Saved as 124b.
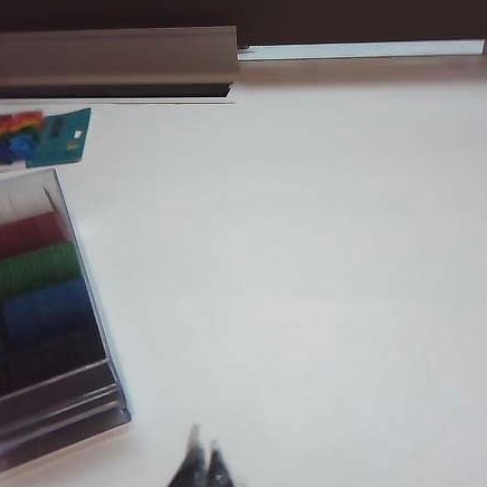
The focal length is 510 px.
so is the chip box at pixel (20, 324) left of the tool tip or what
yes
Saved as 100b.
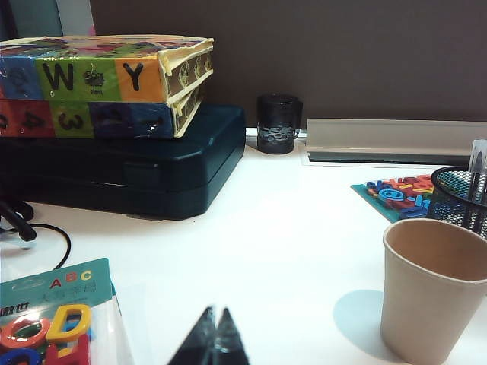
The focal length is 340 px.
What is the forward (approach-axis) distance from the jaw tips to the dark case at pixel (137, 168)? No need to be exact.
Measured along the approach axis, the fingertips are short of the dark case at pixel (137, 168) by 0.31 m.
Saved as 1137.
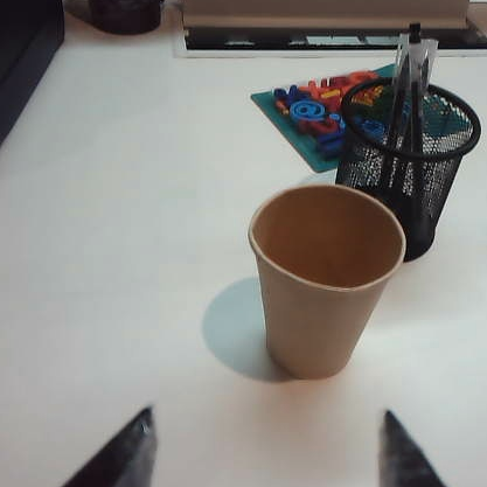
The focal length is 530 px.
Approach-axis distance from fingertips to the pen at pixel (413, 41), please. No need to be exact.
Only counting the approach direction, the pen at pixel (413, 41) is forward of the fingertip plane by 0.28 m.
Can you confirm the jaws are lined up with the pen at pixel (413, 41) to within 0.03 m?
no
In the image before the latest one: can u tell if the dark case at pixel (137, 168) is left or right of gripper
With respect to the fingers, the dark case at pixel (137, 168) is located on the left.
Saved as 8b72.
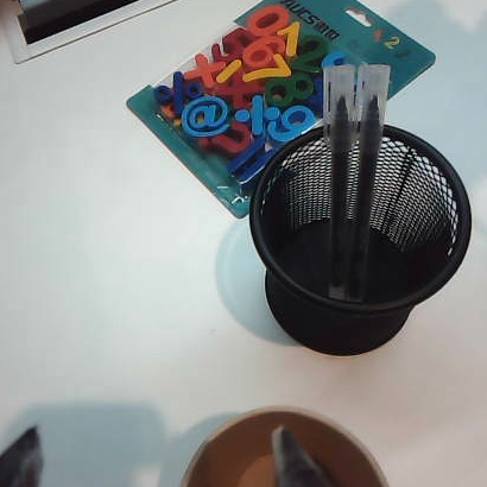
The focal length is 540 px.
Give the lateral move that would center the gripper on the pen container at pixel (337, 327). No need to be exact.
The lateral offset of the pen container at pixel (337, 327) from the gripper fingertips is 0.07 m to the right.
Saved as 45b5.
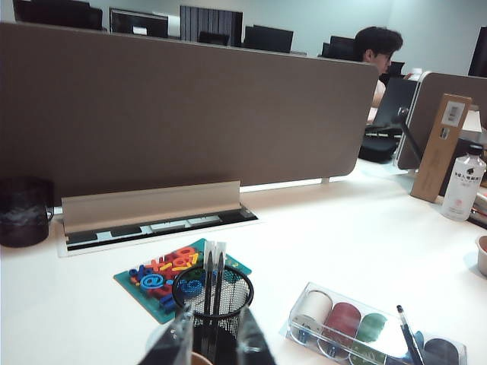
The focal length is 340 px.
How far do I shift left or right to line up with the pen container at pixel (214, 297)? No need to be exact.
The side-to-side move that centers the gripper on the pen container at pixel (214, 297) is 0.04 m to the left.
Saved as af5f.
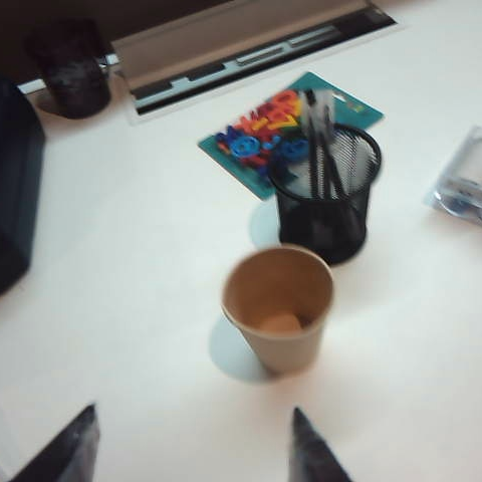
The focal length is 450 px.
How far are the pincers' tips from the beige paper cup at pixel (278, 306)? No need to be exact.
The distance separating the beige paper cup at pixel (278, 306) from the fingertips is 0.28 m.
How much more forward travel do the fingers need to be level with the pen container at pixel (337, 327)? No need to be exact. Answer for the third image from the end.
Along where the gripper points, the separation between its tips and the pen container at pixel (337, 327) is 0.15 m.
